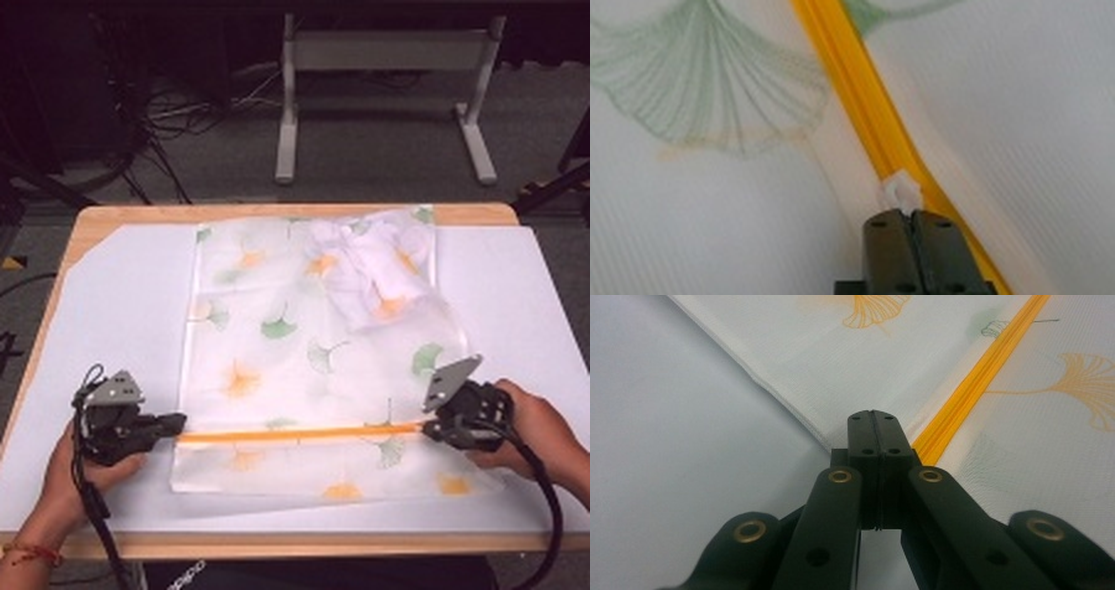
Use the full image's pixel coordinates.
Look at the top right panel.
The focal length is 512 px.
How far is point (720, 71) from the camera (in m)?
0.121
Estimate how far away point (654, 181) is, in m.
0.117
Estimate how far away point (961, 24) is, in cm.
12.9
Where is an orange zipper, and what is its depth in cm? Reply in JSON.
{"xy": [837, 43], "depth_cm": 12.5}
